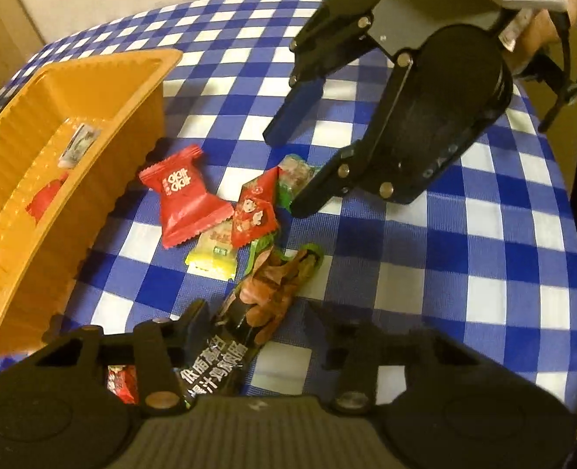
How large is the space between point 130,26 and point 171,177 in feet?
1.329

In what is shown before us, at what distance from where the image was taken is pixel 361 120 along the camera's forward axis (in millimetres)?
239

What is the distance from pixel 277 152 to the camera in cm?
23.1

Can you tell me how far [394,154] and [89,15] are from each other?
630 millimetres

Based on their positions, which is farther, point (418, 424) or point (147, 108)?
point (147, 108)

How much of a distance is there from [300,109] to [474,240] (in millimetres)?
145

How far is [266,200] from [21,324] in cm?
17.6

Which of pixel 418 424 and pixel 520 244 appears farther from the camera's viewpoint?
pixel 520 244

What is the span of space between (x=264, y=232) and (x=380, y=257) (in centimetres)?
6.9

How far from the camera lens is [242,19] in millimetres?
349

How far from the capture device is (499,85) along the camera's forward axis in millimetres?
95

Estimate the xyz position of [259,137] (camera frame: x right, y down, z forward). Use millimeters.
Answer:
(-22, -74, 241)

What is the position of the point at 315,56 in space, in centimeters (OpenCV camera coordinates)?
(1.8, -10.8, 17.6)

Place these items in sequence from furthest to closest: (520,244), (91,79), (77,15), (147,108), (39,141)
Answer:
(77,15)
(39,141)
(91,79)
(147,108)
(520,244)

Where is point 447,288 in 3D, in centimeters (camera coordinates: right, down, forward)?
(9.3, 3.1, 17.2)

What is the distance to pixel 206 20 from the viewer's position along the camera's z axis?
1.191 feet

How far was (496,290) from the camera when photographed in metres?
0.167

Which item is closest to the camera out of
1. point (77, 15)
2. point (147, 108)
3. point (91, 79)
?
point (147, 108)

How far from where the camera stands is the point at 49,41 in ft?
1.525

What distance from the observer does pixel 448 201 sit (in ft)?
0.648

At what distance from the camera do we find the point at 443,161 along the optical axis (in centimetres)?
12.6

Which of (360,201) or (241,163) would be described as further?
(241,163)

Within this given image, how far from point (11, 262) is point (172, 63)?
0.226 metres
